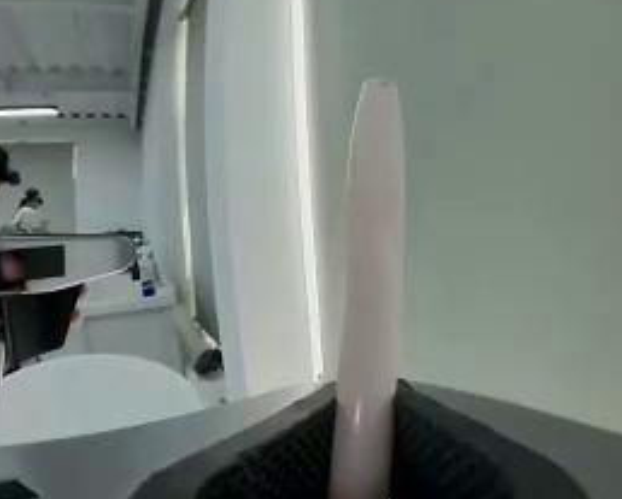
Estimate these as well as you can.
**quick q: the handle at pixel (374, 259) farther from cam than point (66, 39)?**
no

